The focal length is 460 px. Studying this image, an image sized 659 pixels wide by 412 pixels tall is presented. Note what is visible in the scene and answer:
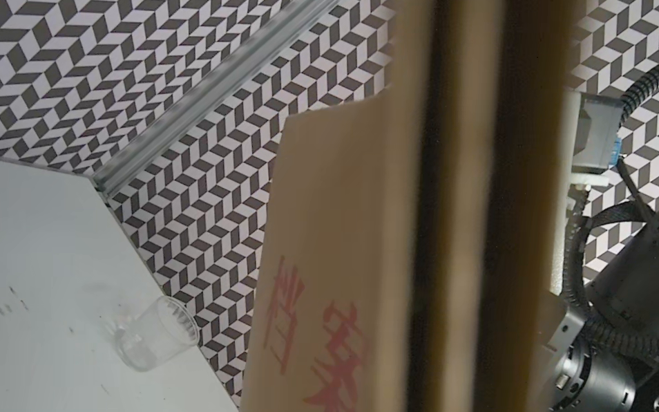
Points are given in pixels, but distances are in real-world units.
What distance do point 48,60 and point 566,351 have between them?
61.2 cm

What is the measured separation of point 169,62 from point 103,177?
23.4cm

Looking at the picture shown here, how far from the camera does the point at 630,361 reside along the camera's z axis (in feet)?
0.78

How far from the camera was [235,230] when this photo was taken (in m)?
0.81

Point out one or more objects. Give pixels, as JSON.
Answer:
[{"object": "clear plastic cup", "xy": [155, 334]}]

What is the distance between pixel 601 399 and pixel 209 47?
2.230ft

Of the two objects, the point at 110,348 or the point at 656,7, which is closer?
the point at 110,348

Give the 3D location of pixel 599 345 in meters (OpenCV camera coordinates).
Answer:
(0.145, 0.070, 0.231)

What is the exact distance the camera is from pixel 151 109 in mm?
777

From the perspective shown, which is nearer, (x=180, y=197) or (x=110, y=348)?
(x=110, y=348)

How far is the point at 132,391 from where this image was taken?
0.57 meters

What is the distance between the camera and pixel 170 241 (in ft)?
2.71

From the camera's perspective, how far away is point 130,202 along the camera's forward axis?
83.2cm

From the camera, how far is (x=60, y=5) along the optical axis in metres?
0.55

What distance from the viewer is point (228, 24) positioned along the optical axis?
73.3cm

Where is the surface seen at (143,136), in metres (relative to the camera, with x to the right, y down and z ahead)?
(-0.297, -0.094, 0.808)

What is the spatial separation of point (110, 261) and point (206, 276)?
0.17 metres
